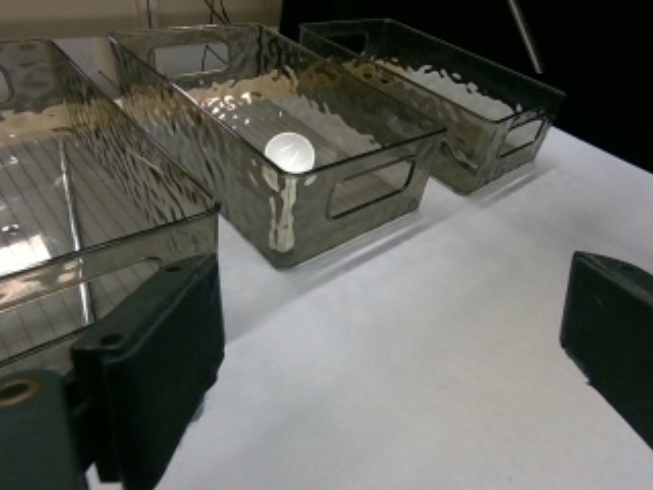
Input: quick check: pixel [413, 178] or pixel [445, 311] closer to cam? Answer in a sentence.
Output: Pixel [445, 311] is the nearer one.
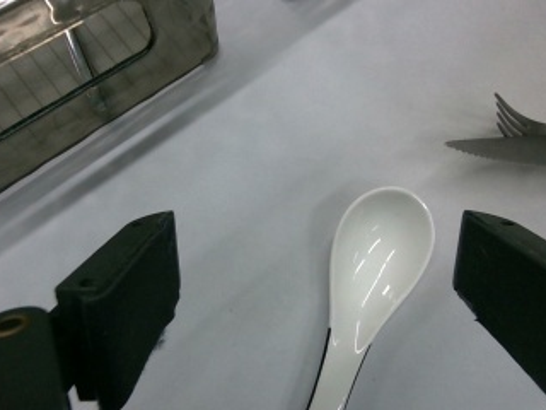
Input: quick check: pixel [99, 291] or pixel [28, 173] closer to cam? Answer in a sentence.
Output: Pixel [99, 291] is the nearer one.
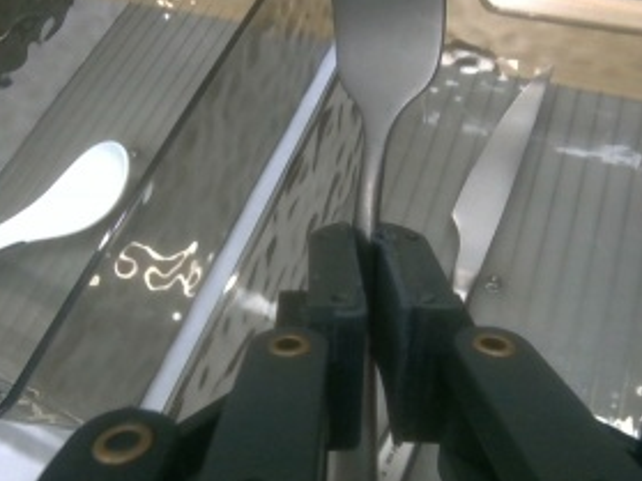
Input: quick check: pixel [373, 153] or pixel [109, 330] closer to cam? Answer in a sentence.
Output: Pixel [373, 153] is the nearer one.
